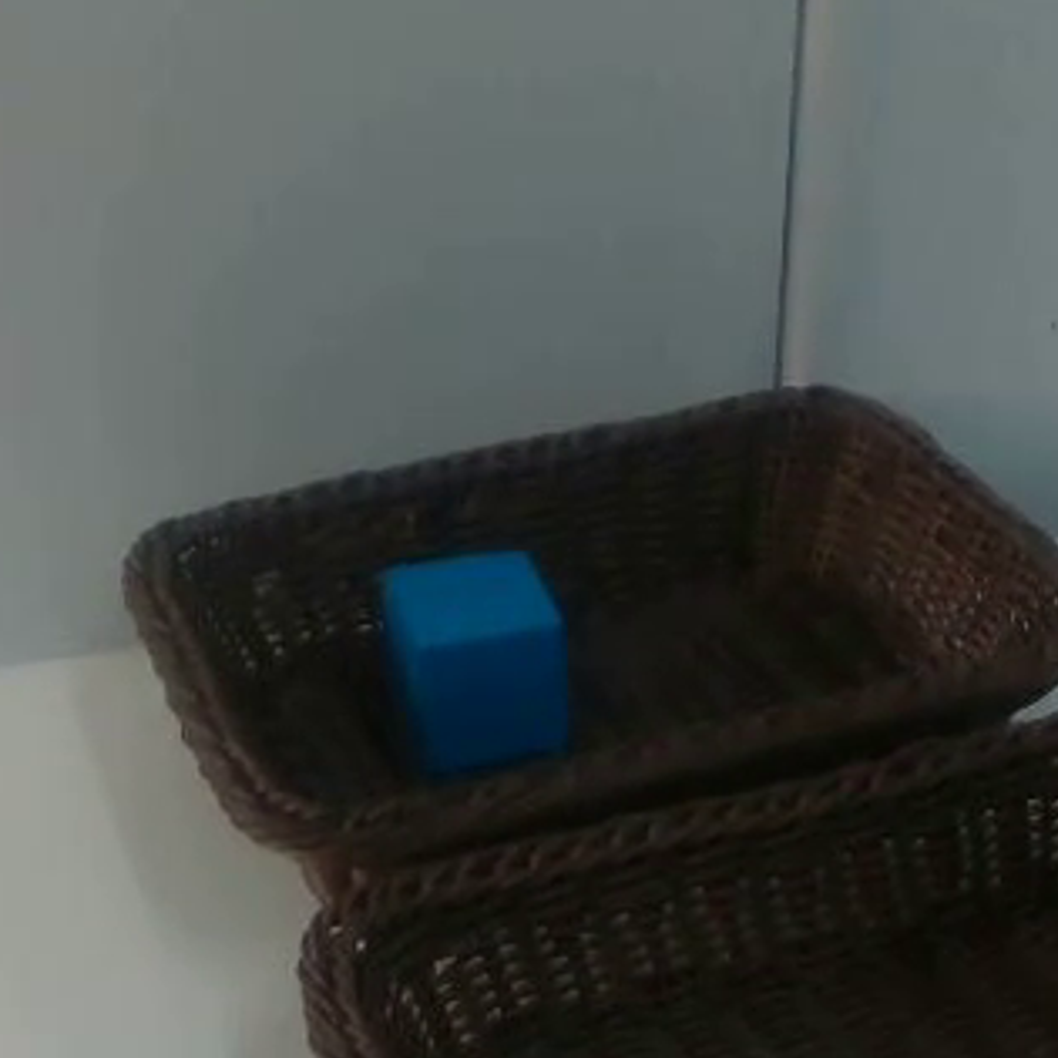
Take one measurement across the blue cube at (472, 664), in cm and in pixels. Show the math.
True span ≈ 5.7 cm
Edges: (390, 675), (567, 652)
Span in pixels = √((567 - 390)² + (675 - 652)²) = 178 px
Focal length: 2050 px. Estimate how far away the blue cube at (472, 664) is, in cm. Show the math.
Distance = focal length · true span / span in pixels = 2050 · 5.7 / 178 = 65.6 cm
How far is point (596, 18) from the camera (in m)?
0.673
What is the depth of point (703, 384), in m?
0.767
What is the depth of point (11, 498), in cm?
72.2
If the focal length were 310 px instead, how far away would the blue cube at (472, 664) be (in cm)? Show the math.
Distance = focal length · true span / span in pixels = 310 · 5.7 / 178 = 9.9 cm
